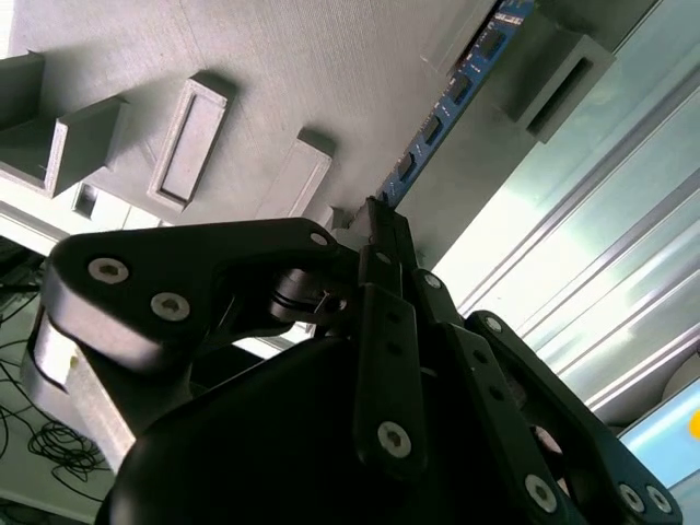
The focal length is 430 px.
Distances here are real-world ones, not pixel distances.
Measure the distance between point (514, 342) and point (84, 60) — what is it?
192mm

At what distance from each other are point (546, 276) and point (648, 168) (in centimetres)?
6.8

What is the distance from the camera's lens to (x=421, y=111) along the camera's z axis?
7.06 inches

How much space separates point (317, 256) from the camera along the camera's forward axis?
108 millimetres

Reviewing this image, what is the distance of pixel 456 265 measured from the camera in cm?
22.5

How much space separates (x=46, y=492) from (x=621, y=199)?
2216mm

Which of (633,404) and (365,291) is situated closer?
(365,291)

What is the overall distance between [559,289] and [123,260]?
21.8 centimetres

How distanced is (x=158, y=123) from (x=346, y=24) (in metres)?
0.090

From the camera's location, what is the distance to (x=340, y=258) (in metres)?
0.118

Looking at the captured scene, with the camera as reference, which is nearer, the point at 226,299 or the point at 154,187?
the point at 226,299

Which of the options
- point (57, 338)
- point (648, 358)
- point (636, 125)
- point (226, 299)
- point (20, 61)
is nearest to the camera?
point (57, 338)

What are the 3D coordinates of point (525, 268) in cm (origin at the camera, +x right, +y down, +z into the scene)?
(9.2, 0.4, 22.5)

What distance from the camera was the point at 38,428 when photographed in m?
1.521

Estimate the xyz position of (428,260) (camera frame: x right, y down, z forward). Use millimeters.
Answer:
(40, 0, 219)

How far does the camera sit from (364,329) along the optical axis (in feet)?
0.279

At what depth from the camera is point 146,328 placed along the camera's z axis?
6.7 centimetres

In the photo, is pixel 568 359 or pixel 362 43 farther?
pixel 568 359

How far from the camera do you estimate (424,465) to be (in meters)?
0.063

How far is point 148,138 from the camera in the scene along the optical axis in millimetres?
190

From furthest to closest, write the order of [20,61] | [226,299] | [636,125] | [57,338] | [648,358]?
[648,358] > [636,125] > [20,61] > [226,299] > [57,338]

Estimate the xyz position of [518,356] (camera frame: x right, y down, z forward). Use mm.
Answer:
(44, 25, 110)

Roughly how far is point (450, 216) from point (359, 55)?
0.271ft
